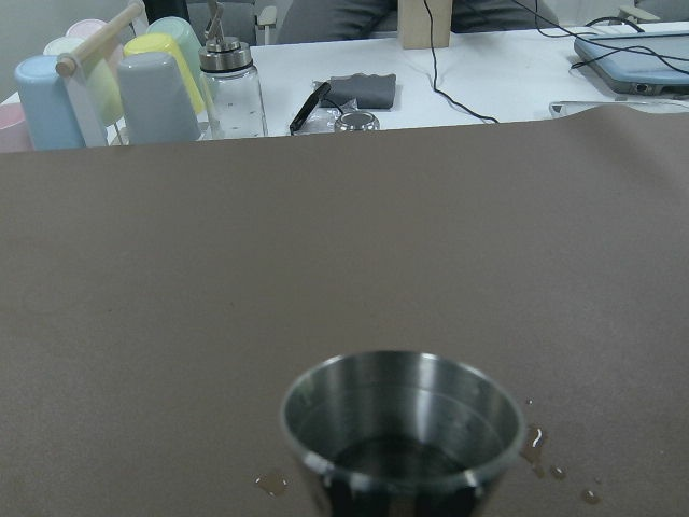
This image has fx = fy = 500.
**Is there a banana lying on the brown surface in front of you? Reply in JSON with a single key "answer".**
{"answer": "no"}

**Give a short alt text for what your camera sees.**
Metal cup on a brown surface with water drops

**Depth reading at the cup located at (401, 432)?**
The cup located at (401, 432) lies at roughly 8.8 in from the camera.

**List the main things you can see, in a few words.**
metal cup, water drops, pastel cups on a rack, glass bottle, black cables, blue-grey device

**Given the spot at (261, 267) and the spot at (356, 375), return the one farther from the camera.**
Comparing the spot at (261, 267) with the spot at (356, 375), the object at greater depth is the spot at (261, 267).

